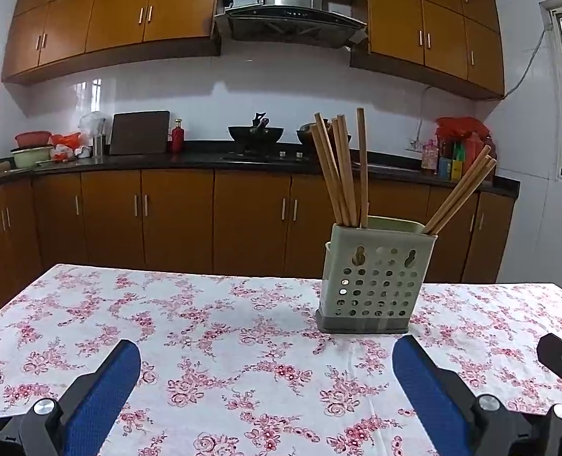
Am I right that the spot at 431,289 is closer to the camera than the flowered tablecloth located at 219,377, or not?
No.
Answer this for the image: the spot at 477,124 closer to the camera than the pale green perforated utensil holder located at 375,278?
No.
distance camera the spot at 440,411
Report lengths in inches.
Relative to the camera, the spot at 440,411 sits at a depth of 2.8 in.
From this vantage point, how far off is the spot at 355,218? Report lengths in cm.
The distance from the camera to the spot at 355,218 is 33.3 cm.
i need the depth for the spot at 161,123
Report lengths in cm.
In camera coordinates, the spot at 161,123 has a depth of 185.4 cm.
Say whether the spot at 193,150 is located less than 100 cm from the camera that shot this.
No.
